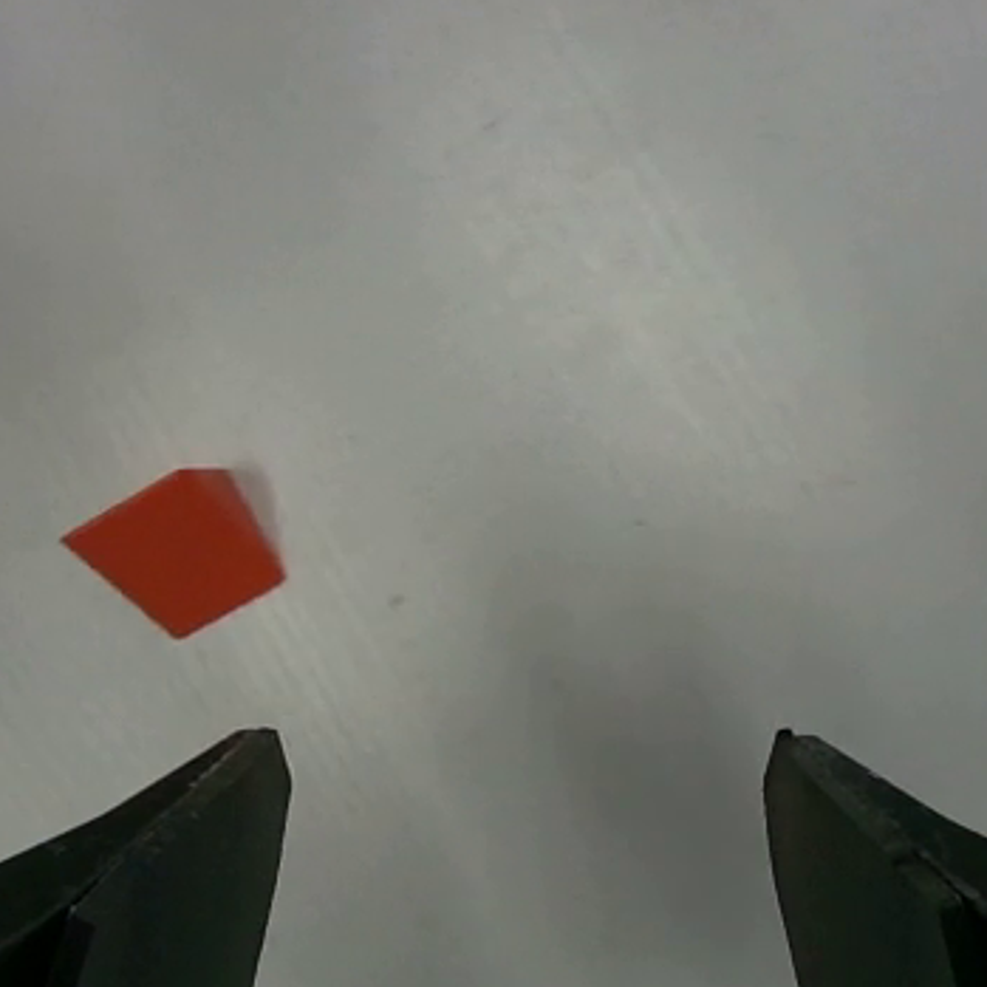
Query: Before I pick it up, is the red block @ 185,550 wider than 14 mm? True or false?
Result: True
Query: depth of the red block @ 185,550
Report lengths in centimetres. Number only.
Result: 23.8
